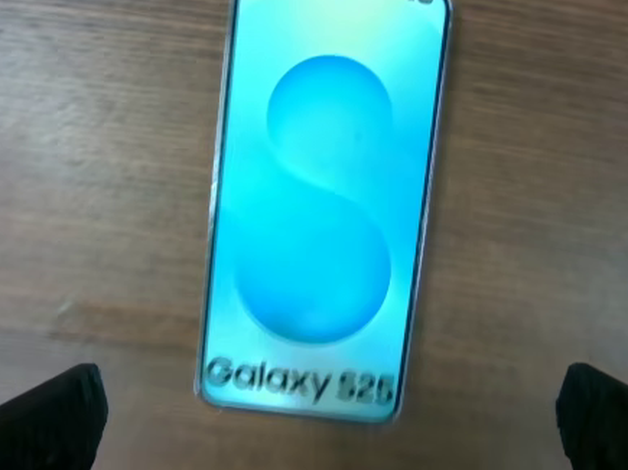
measured fingertip distance to the phone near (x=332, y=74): 3.9 in
